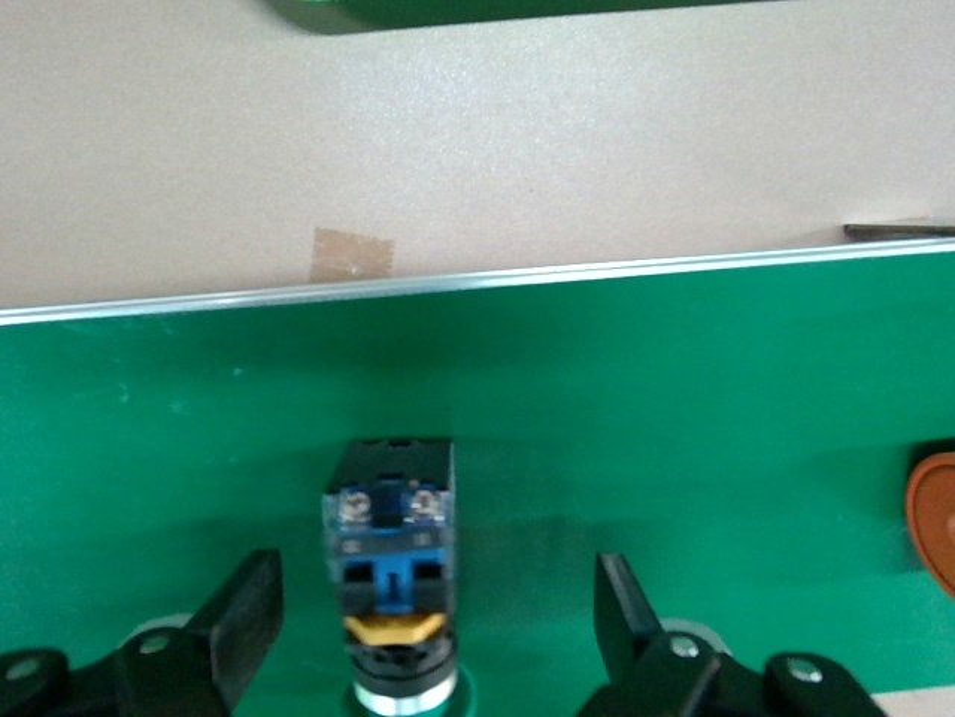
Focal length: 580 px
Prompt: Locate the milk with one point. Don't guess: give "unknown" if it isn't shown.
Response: unknown

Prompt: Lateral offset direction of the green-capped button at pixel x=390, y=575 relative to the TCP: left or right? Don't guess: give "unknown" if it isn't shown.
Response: left

